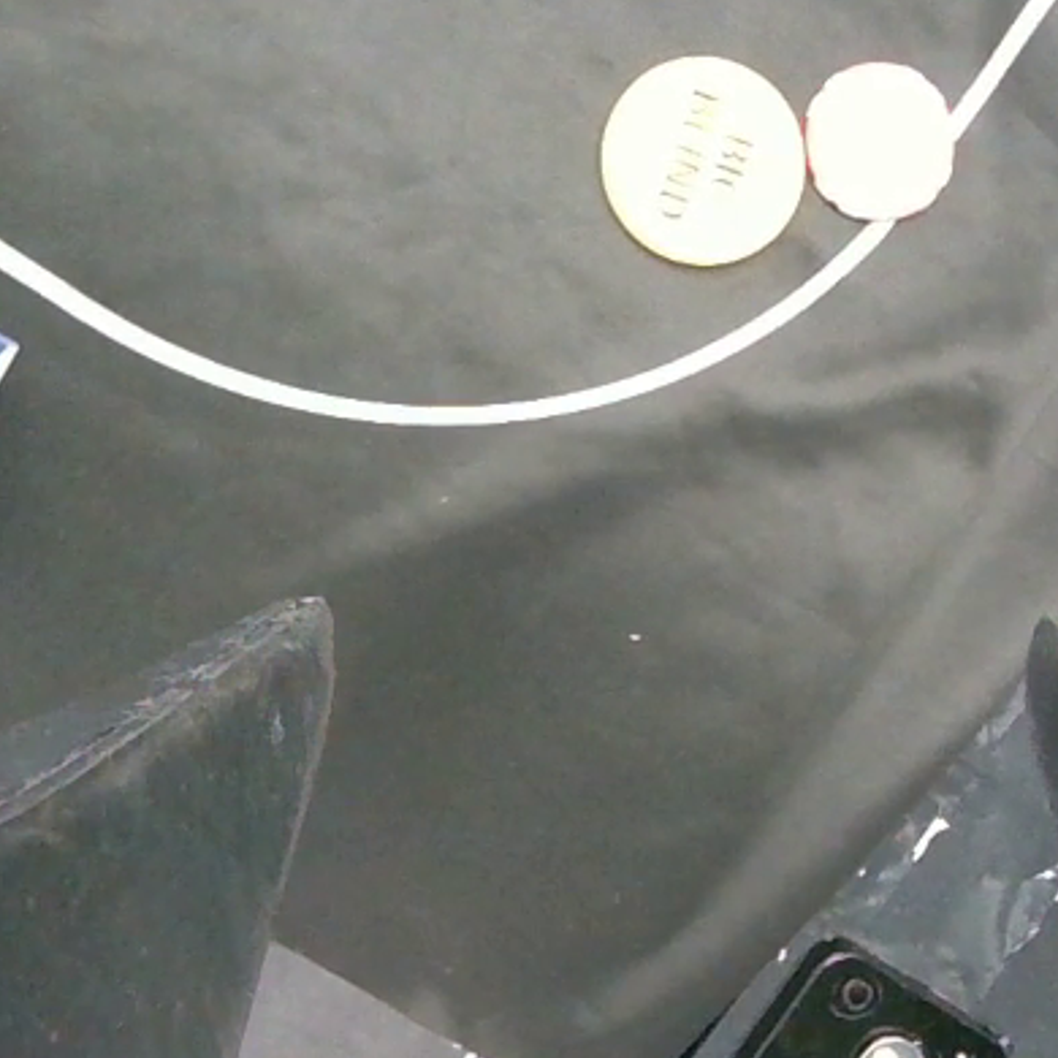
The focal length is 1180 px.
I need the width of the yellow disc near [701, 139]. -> 5.1 centimeters or so.
